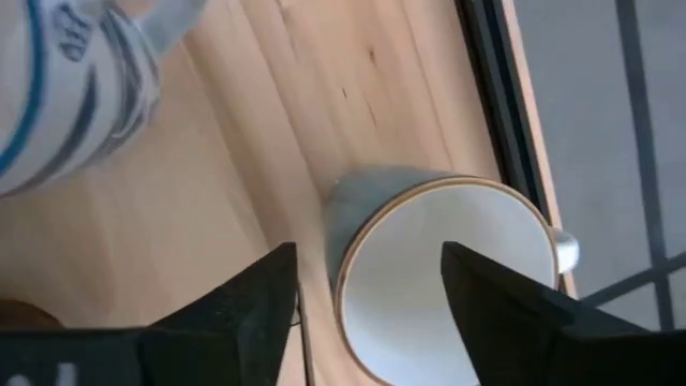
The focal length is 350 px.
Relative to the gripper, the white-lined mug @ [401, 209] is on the right.
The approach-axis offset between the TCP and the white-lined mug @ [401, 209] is 34 millimeters.
